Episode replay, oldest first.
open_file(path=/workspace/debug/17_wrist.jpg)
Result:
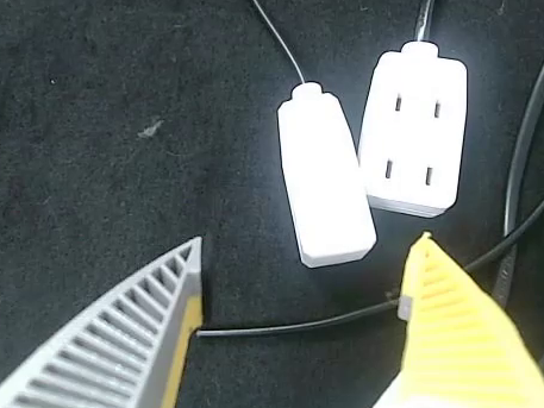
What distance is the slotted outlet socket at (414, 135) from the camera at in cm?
Around 16.2 centimetres.
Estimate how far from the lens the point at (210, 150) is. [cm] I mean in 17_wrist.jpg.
Around 17.9 centimetres.
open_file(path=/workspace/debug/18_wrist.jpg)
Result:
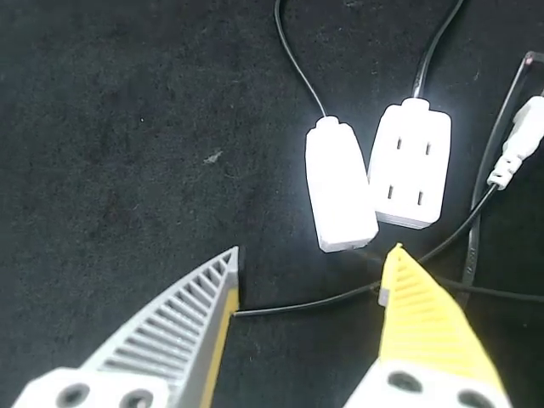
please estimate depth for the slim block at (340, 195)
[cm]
Around 14.5 centimetres.
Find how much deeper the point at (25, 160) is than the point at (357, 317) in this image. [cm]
Around 2.4 centimetres.
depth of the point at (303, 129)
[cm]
Around 17.9 centimetres.
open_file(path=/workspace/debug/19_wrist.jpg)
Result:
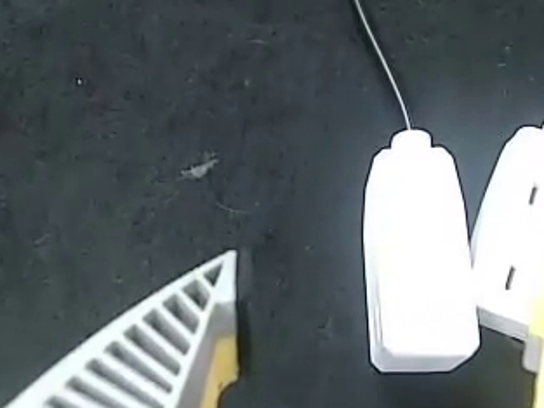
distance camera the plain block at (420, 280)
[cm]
Around 16.7 centimetres.
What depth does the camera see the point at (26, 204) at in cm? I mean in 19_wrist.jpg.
Around 19.7 centimetres.
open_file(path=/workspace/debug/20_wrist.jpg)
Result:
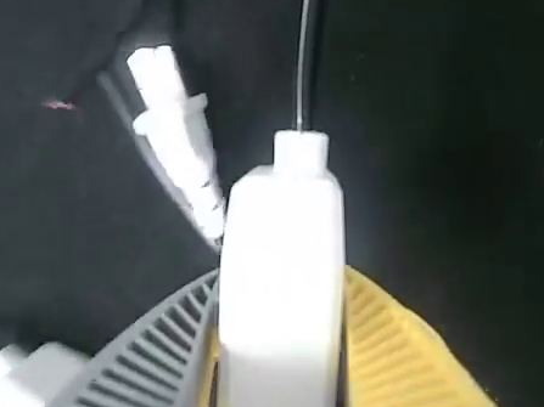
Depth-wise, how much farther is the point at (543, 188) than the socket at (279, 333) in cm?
Around 4.5 centimetres.
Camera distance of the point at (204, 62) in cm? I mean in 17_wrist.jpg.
Around 18.5 centimetres.
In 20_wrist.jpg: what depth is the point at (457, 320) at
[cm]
Around 15.8 centimetres.
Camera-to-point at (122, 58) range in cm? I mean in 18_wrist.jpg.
Around 19.3 centimetres.
